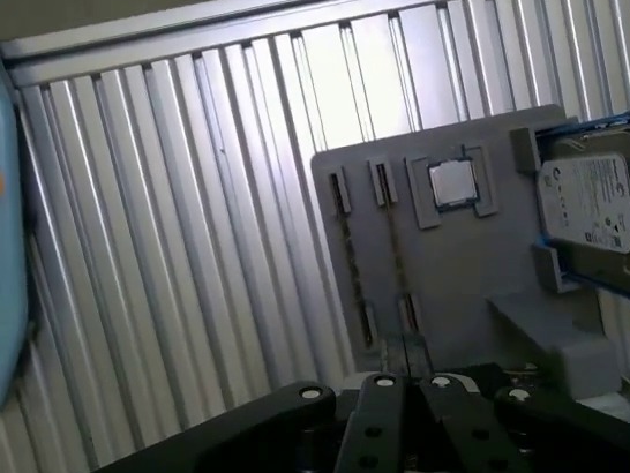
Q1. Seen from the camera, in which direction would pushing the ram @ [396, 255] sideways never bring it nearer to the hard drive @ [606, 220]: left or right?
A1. left

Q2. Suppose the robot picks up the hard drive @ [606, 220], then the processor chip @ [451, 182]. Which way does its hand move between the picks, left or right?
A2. left

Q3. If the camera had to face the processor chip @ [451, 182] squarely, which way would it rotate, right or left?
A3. right

